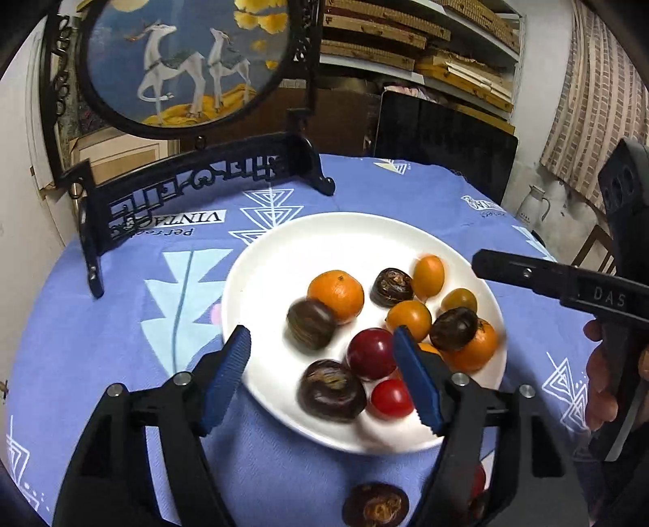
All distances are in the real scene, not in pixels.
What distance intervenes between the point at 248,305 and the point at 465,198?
0.481 m

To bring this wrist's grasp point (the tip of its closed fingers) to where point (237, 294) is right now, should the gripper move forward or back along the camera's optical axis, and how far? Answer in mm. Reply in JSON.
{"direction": "forward", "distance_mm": 62}

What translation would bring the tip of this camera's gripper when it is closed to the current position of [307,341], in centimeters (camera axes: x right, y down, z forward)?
(-1.0, 1.9, 4.3)

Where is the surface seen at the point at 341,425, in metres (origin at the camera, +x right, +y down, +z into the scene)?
(0.013, 0.102, 0.137)

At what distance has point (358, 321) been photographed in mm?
217

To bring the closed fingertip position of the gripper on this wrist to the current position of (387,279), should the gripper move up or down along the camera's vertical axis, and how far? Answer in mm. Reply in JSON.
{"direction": "up", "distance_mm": 23}

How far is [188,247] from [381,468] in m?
0.298

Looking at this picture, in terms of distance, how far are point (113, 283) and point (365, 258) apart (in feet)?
0.976

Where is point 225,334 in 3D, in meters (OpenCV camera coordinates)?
(-0.066, 0.046, 0.158)

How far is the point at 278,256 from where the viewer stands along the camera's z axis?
0.244 metres

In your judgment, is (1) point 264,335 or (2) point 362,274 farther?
(2) point 362,274

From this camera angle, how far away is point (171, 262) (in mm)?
249

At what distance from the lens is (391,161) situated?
579 millimetres

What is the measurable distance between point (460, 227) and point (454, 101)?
1209mm

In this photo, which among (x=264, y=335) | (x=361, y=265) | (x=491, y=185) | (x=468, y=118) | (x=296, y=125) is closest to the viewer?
(x=264, y=335)

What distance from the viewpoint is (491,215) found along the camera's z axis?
42.5 cm

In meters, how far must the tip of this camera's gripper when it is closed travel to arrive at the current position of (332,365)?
0.044

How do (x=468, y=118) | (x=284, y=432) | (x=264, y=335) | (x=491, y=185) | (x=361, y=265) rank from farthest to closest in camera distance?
(x=491, y=185), (x=468, y=118), (x=361, y=265), (x=264, y=335), (x=284, y=432)

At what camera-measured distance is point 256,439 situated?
13.7cm

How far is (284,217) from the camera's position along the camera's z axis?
1.127 ft

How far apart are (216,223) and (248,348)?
9.82 inches

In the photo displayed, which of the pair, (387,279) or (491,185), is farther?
(491,185)

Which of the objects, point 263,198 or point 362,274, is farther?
point 263,198

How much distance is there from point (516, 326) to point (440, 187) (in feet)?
1.191

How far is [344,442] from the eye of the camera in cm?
11.4

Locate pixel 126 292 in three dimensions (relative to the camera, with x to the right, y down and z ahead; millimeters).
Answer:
(-211, 27, 209)

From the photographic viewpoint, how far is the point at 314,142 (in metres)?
1.029
